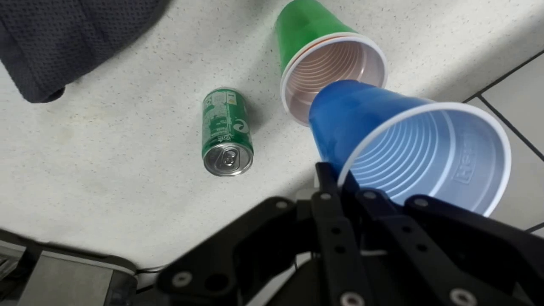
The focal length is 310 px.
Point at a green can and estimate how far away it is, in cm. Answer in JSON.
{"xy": [227, 147], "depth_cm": 33.3}
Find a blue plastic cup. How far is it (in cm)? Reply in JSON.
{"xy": [418, 145], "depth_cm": 20.1}
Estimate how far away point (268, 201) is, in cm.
12.3
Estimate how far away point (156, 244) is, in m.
0.653
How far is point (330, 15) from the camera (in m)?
0.283
